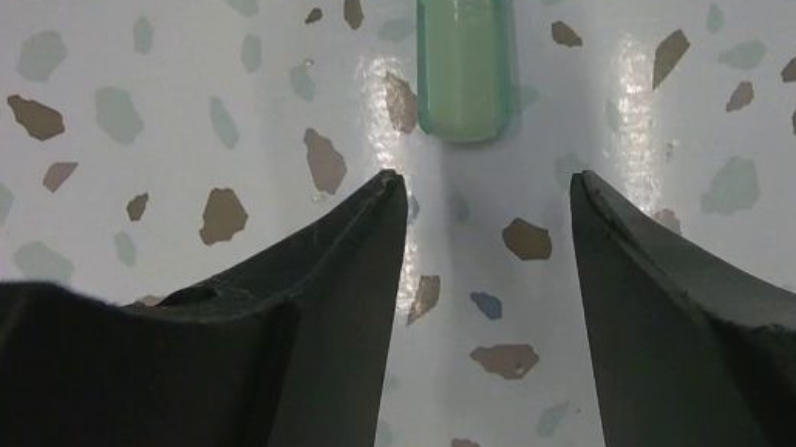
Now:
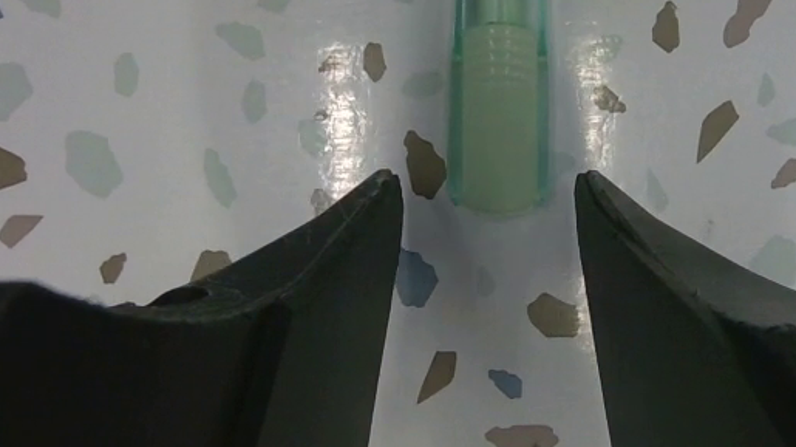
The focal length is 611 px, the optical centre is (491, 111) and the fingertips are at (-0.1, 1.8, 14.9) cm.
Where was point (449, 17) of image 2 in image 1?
out of view
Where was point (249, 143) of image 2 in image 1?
[248, 90]
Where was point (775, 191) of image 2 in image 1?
[730, 113]
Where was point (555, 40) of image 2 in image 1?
out of view
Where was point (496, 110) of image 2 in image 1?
[457, 44]
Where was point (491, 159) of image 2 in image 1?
[454, 89]
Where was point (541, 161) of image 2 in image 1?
[502, 92]
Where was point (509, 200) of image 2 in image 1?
[474, 127]
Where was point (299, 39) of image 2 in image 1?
out of view
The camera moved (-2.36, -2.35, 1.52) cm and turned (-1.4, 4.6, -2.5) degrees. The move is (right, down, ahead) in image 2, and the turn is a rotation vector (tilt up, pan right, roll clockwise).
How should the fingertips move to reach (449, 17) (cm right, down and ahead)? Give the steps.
Match in image 1: out of view, so can't triangulate
Depth by eye: about 16.4 cm
Right of the camera = (x - centre x) * depth / focal length = (449 - 491) * 16.4 / 611 = -1.1 cm
Down from the camera = (y - centre y) * depth / focal length = (17 - 111) * 16.4 / 611 = -2.5 cm
Offset = (right, down, depth) - fingertips = (-1.1, -2.5, 16.4) - (-0.1, 1.8, 14.9) = (-1.0, -4.3, 1.5) cm
Between the fingers? no
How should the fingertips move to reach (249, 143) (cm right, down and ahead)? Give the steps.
Match in image 1: (248, 90)
Lens distortion: small
With the camera's turn undone = (248, 90) rotated by (1.4, -4.6, 2.5) degrees = (190, 62)
Parallax in y = 62 - 143 = -81 px
Pixels from centre = 62 - 111 = -49 px
Depth = (focal length * move down - pixels from centre * move ahead) / parallax = (611 * (-2.35) - (-49) * 1.52) / (-81) = (-1435.85 - (-74.48)) / (-81) = -1361.37 / (-81) = 16.8 cm
Right of the camera = (x - centre x) * depth / focal length = (249 - 491) * 16.8 / 611 = -6.7 cm
Down from the camera = (y - centre y) * depth / focal length = (143 - 111) * 16.8 / 611 = 0.9 cm
Offset = (right, down, depth) - fingertips = (-6.7, 0.9, 16.8) - (-0.1, 1.8, 14.9) = (-6.6, -0.9, 1.9) cm
Between the fingers? no
